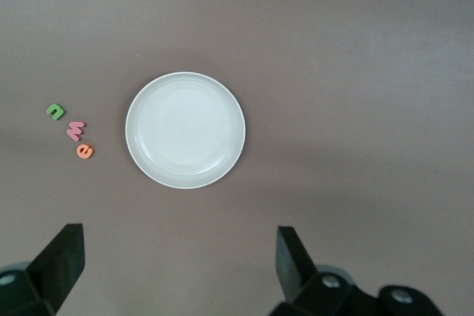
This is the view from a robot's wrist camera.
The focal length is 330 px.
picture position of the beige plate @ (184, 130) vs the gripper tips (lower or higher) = higher
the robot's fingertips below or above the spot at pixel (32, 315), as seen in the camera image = above
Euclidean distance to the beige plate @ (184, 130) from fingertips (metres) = 0.403
